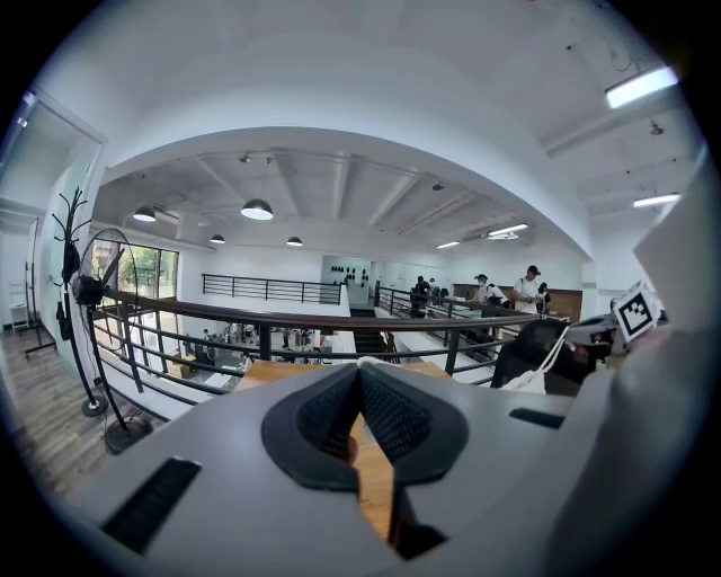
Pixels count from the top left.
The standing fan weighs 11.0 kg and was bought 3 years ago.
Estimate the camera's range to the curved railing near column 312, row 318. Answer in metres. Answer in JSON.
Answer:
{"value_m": 0.92}
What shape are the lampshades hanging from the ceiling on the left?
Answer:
Dome-shaped
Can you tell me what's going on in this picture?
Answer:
A fisheye view over a gripper's dark jaws shows a bright, white-walled, two-level workspace with black railings, hanging lamps and several people in the background.
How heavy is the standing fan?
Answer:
11.0 kg
